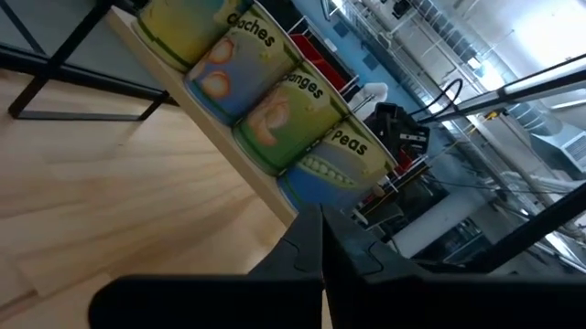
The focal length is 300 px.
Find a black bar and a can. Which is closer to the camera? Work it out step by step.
Black bar: pixel (560, 213), depth ~ 64.4 cm
Can: pixel (302, 109), depth ~ 26.1 cm
Comparison: 26.1 < 64.4
Answer: can
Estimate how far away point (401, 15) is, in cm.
384.6
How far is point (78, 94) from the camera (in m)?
0.39
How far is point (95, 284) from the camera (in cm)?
23.6
